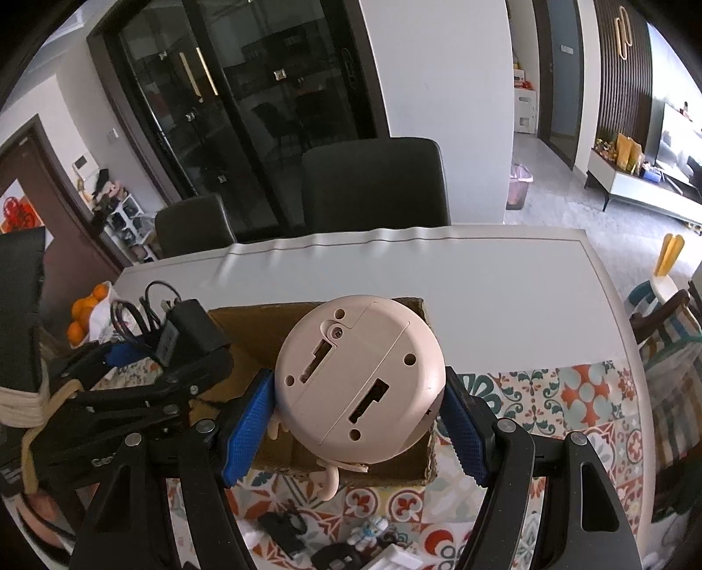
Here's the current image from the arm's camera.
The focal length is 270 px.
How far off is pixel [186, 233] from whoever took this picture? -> 687 millimetres
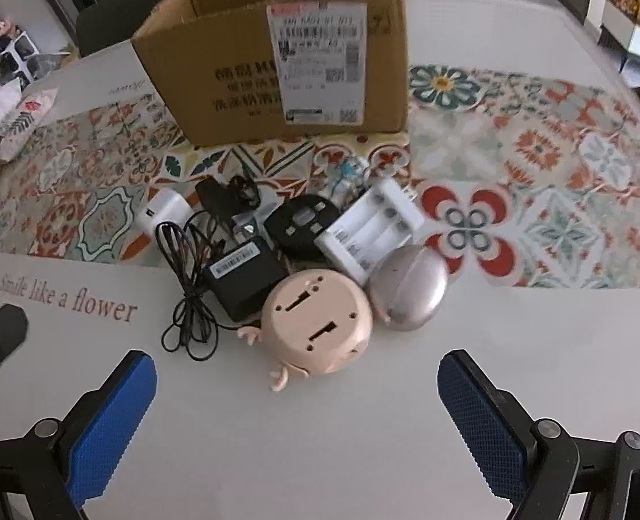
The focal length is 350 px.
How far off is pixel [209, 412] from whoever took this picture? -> 233 millimetres
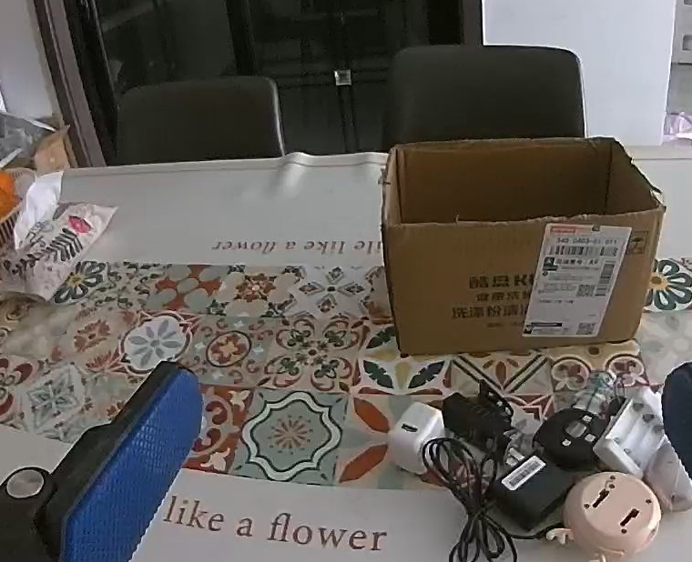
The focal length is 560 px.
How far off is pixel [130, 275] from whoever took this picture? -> 713 millimetres
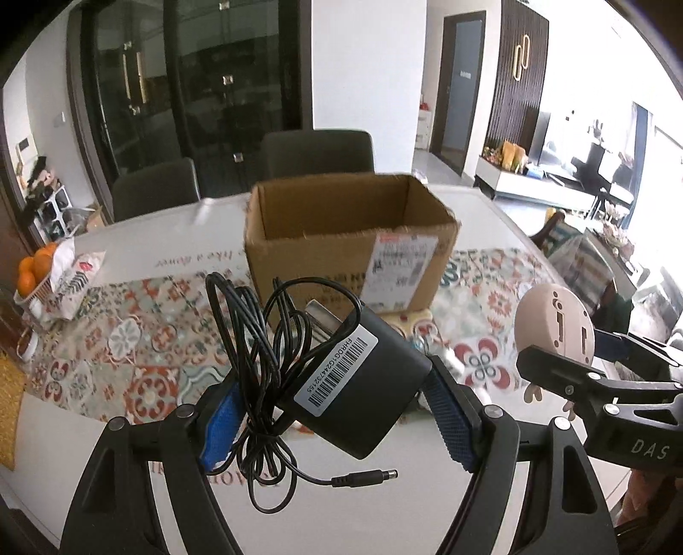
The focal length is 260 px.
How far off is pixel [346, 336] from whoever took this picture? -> 97 millimetres
